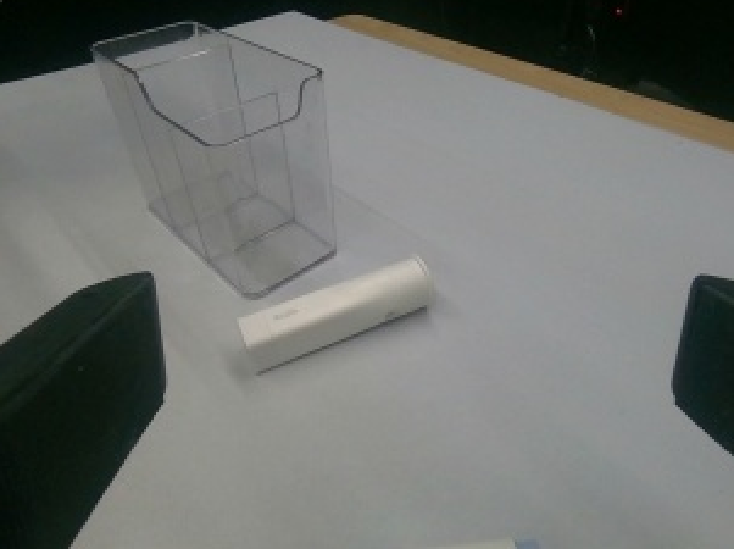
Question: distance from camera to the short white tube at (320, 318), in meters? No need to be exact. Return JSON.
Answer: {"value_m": 0.23}

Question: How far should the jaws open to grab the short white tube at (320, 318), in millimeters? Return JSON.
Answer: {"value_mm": 23}

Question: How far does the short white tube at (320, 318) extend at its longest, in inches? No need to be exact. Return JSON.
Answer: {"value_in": 3}

